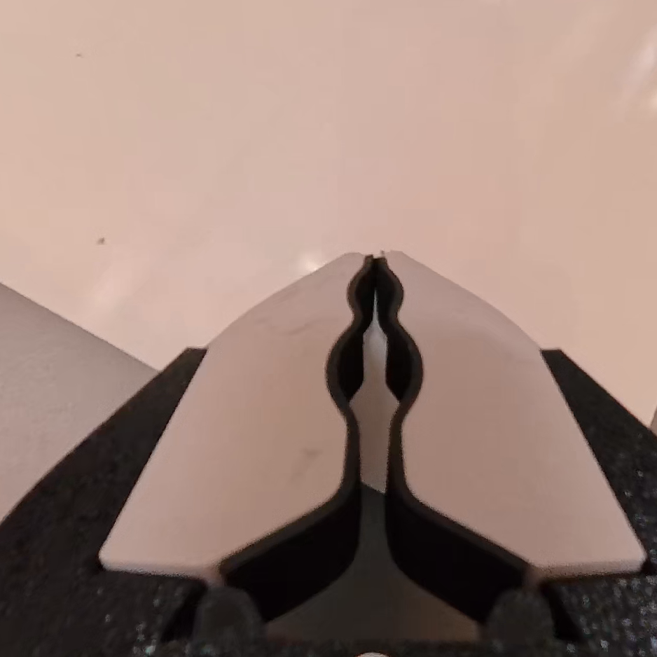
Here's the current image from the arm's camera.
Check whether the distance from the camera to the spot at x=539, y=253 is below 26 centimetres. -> yes
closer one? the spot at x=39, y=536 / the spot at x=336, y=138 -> the spot at x=39, y=536
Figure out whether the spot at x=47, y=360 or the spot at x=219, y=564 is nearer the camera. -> the spot at x=219, y=564
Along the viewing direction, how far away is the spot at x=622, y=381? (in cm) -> 15.7 centimetres
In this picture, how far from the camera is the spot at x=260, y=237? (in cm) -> 14.4 centimetres
